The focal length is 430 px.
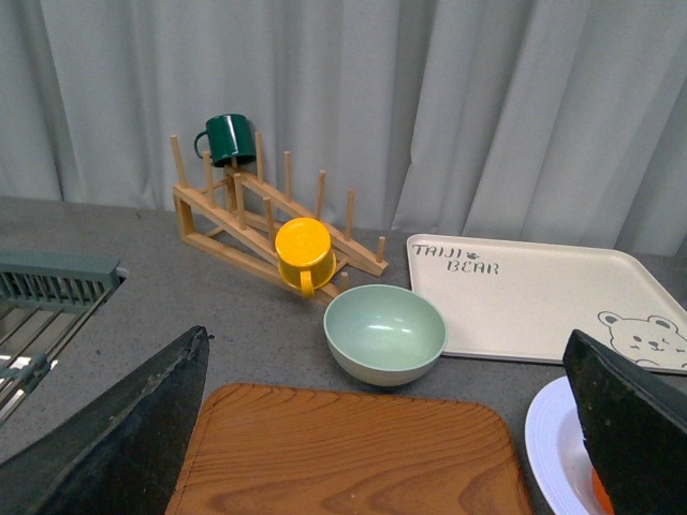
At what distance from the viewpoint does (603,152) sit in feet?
2.164

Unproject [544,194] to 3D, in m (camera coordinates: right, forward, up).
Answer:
(0.337, 0.713, 0.116)

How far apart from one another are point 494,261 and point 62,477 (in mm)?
712

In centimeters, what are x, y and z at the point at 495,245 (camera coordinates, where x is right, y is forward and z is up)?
(26.4, 74.2, 3.3)

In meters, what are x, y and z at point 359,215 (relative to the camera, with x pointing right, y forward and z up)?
(0.028, 0.755, 0.086)

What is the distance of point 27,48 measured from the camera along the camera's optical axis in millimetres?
663

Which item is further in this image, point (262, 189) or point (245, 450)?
point (262, 189)

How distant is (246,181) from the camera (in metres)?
0.703

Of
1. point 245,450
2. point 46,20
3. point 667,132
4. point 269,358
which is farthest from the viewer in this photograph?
point 667,132

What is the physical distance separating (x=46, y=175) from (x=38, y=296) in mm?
255

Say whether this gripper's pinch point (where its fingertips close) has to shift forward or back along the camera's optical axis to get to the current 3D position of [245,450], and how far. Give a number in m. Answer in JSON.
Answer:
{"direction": "forward", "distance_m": 0.286}

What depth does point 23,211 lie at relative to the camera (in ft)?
2.502

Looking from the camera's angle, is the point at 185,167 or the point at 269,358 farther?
the point at 185,167

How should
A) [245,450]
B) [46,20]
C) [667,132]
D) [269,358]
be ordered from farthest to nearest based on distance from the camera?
[667,132]
[46,20]
[269,358]
[245,450]

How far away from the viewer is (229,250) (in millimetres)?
659

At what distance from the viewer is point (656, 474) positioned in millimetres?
73

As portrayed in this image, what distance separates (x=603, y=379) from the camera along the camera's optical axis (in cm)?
8.5

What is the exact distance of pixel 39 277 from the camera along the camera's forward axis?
0.633 metres

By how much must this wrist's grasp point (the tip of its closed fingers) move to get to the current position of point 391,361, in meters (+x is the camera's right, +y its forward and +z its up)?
(0.045, 0.392, -0.093)

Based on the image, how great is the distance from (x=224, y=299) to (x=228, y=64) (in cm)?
36.4

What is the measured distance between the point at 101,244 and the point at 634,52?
841 mm

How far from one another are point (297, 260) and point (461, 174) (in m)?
0.355

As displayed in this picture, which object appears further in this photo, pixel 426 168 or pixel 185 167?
pixel 185 167

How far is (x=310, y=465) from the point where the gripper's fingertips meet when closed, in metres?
0.324

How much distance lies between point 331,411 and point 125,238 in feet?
1.587

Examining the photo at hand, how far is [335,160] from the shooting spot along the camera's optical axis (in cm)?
70.8

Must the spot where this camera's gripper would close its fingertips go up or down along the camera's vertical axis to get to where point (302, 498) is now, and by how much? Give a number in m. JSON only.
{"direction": "down", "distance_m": 0.178}
